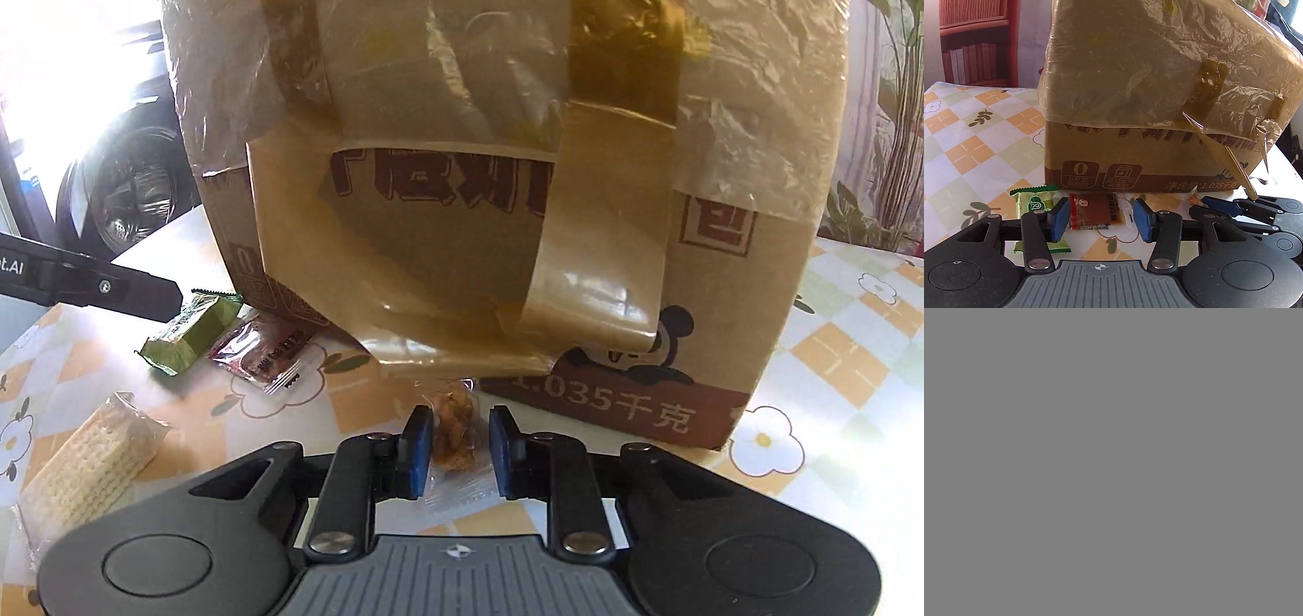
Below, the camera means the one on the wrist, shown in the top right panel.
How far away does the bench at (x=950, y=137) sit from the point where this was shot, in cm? 23.4 cm.
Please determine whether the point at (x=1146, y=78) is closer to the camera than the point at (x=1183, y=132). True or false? True.
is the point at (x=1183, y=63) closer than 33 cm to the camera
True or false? True.
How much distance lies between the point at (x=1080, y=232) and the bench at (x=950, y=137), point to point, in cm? 22.8 cm.
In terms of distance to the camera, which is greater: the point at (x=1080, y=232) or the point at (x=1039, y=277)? The point at (x=1080, y=232).
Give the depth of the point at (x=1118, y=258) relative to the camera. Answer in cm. 18.7 cm.
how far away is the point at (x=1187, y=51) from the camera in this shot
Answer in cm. 12.8 cm.
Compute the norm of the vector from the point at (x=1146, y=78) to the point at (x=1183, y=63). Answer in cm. 3.0 cm.
